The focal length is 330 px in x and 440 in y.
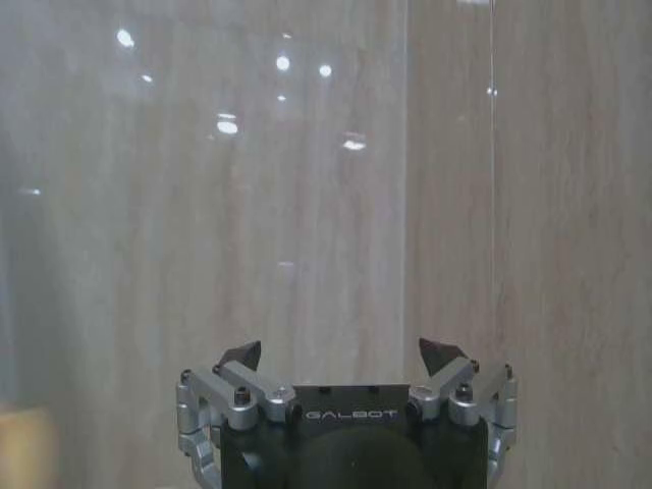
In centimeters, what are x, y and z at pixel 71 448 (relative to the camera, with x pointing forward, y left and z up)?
(52.7, 41.0, -24.1)

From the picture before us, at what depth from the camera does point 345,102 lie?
0.615 m

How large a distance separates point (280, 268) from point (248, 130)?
19.1cm

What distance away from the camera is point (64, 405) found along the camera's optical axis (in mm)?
528

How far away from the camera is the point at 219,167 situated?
57.7 centimetres

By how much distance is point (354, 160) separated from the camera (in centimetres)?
60.9

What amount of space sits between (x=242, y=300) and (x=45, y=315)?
31.1 centimetres

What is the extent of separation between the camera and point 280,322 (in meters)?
0.579

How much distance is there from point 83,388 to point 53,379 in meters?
0.046

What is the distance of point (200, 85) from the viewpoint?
1.911 feet

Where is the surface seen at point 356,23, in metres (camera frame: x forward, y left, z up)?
(0.631, -0.053, 0.321)

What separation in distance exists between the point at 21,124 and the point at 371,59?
600mm

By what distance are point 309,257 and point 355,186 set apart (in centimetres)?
12.7

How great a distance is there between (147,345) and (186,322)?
0.068 metres

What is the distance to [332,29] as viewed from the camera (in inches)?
24.59

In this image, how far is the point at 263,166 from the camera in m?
0.587

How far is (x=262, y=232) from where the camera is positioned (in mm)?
582

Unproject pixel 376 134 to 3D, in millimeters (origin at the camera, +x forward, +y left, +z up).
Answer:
(618, -89, 158)
